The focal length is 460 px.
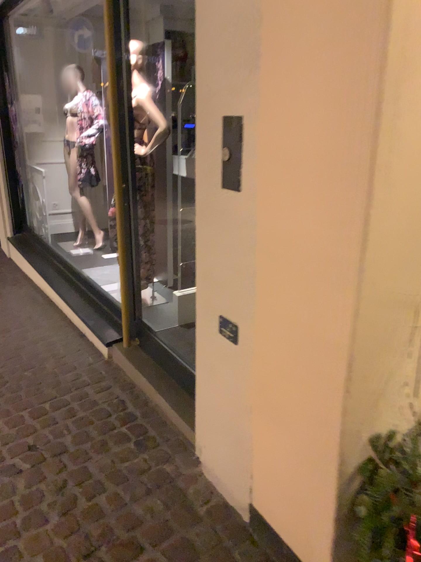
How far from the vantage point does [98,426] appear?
221 centimetres

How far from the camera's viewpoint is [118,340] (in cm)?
285

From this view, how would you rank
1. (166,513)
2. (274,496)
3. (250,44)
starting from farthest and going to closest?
1. (166,513)
2. (274,496)
3. (250,44)

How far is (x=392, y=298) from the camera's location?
1.04 metres

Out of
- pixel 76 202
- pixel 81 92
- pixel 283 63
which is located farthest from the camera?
pixel 76 202

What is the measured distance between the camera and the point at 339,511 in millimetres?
1205

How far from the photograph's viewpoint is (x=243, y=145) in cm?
131

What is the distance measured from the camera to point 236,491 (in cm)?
171

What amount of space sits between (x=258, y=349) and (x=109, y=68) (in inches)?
63.3

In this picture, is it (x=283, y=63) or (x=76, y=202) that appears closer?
(x=283, y=63)

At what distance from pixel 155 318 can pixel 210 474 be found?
142 centimetres

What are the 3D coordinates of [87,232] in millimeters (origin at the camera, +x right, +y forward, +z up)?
(-1260, 4801, 435)

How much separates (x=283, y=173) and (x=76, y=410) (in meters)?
1.73

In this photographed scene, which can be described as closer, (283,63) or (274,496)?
(283,63)

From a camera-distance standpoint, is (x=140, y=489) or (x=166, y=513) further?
(x=140, y=489)

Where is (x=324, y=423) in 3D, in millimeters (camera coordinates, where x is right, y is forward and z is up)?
(293, 1184, -379)

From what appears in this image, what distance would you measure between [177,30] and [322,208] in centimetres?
163

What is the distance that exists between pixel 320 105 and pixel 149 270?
1.84m

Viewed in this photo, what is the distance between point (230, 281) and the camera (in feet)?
4.93

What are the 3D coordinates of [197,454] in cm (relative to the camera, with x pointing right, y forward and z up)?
(-5, 197, -76)

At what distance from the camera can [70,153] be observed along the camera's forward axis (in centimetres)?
463

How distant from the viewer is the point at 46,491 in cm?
182

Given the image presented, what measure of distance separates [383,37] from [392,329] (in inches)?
24.1
